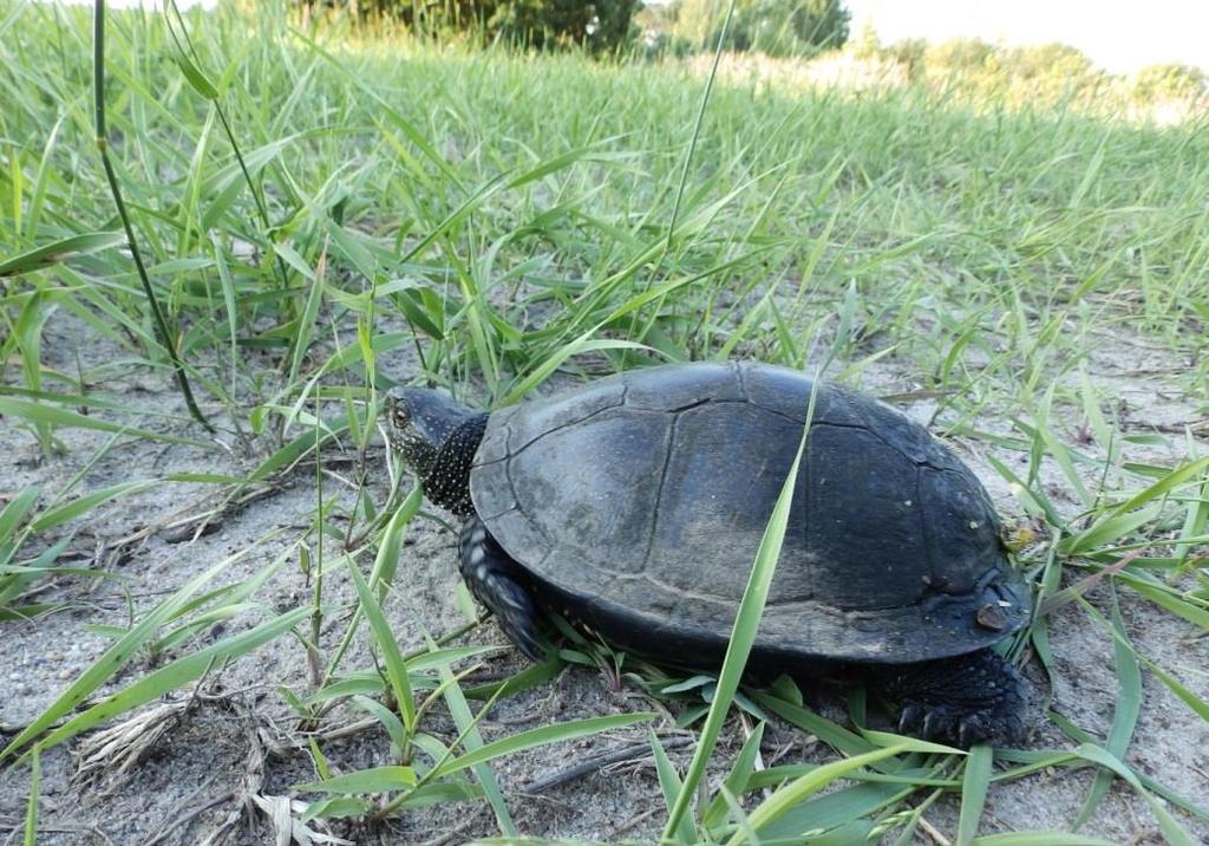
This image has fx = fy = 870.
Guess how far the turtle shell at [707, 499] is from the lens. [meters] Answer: Around 0.251 meters
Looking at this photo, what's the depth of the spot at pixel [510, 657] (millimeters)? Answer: Around 264 millimeters
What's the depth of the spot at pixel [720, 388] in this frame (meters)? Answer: Around 0.270 meters
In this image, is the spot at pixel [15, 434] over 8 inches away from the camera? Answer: Yes
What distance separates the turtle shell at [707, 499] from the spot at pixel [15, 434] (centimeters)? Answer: Around 26.9 centimeters
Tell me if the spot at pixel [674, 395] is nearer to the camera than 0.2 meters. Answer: No
